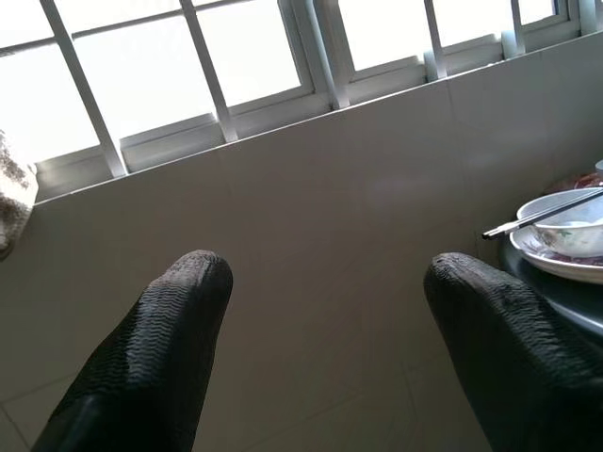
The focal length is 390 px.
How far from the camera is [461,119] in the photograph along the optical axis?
0.624 meters

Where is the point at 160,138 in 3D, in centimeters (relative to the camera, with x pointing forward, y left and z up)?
(57.4, 21.4, 13.0)

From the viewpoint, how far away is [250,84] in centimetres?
61.6

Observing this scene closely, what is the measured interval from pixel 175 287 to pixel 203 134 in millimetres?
552

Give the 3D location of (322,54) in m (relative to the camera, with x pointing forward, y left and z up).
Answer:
(0.617, -0.030, 0.277)

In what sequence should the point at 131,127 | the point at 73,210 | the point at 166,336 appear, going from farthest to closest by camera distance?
1. the point at 131,127
2. the point at 73,210
3. the point at 166,336

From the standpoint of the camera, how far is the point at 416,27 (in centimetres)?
66.6

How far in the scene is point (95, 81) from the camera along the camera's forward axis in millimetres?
541

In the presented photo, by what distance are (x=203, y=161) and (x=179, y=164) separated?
0.100 ft

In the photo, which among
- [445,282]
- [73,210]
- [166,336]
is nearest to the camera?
[166,336]

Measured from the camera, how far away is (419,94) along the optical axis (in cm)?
59.4

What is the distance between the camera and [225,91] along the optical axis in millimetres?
607

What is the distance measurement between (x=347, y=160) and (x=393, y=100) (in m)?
0.117

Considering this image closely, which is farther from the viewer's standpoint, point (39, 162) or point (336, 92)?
point (336, 92)

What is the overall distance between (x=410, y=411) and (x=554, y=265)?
1.455 ft

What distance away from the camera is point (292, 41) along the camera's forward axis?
62.0 cm

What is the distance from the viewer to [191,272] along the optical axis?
0.085m

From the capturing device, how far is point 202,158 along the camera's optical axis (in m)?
0.515

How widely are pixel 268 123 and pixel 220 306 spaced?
0.552 meters

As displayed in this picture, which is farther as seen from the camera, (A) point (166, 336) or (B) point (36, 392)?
(B) point (36, 392)

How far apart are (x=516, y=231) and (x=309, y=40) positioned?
1.393 feet

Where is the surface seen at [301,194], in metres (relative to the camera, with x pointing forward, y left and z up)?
(0.561, 0.003, 0.046)

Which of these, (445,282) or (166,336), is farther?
(445,282)
